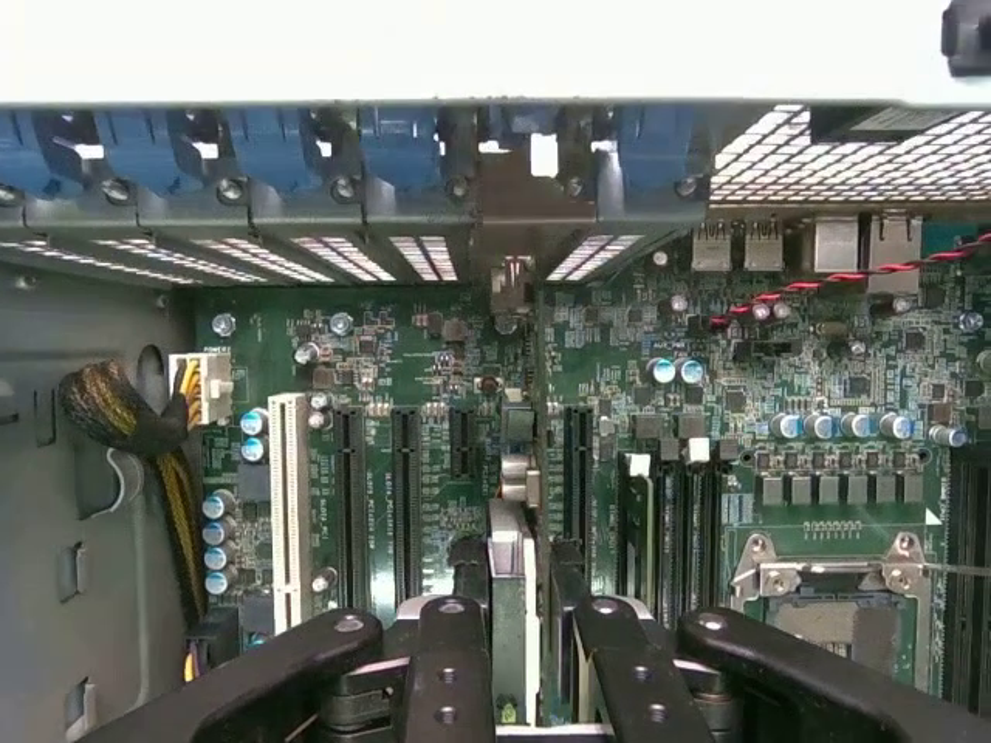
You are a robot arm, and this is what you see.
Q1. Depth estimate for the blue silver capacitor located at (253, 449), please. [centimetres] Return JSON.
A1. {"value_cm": 21.0}

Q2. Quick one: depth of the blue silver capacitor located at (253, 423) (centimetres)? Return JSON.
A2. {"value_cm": 20.9}

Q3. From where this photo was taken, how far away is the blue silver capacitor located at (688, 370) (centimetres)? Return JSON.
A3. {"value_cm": 21.4}

